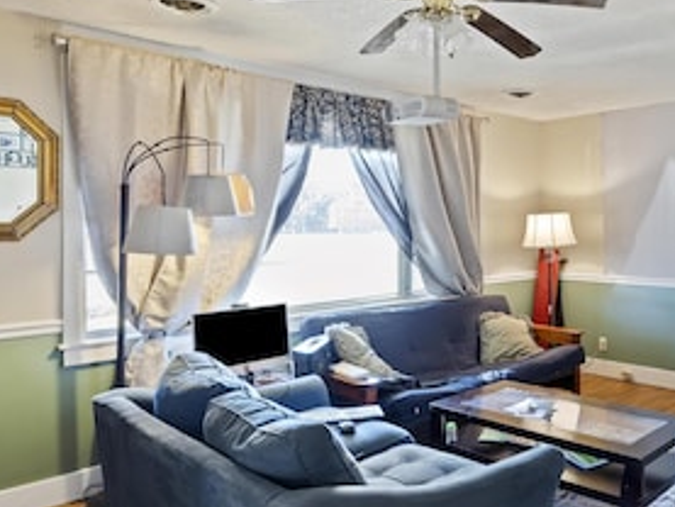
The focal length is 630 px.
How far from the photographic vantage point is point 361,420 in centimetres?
288

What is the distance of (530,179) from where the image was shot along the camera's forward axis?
557cm

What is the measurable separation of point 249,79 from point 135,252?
4.30 feet

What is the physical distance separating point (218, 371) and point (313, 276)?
2136 millimetres

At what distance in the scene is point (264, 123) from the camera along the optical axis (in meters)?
4.00

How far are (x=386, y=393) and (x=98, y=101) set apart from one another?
205 cm

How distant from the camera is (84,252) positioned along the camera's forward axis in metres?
3.54

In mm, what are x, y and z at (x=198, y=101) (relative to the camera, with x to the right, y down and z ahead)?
(-692, -836, 3765)

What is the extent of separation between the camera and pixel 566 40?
3117 millimetres

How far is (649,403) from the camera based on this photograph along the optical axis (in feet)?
13.8

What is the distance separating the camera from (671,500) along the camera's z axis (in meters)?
2.71

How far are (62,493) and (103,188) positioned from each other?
1475 mm

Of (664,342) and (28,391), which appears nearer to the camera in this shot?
(28,391)

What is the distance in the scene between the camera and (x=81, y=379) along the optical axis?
3.55m

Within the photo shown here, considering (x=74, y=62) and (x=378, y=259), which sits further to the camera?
(x=378, y=259)

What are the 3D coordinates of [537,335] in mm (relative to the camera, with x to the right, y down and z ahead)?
(1499, 609, 4481)

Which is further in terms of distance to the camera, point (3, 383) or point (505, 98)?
point (505, 98)

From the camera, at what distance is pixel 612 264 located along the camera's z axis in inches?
199

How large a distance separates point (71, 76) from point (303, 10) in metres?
1.19

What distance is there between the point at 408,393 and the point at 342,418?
793 mm

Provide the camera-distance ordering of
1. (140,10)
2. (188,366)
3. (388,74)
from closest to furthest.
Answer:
1. (188,366)
2. (140,10)
3. (388,74)

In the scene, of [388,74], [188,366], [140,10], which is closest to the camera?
[188,366]

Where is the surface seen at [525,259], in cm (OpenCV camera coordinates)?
(174, 6, 554)
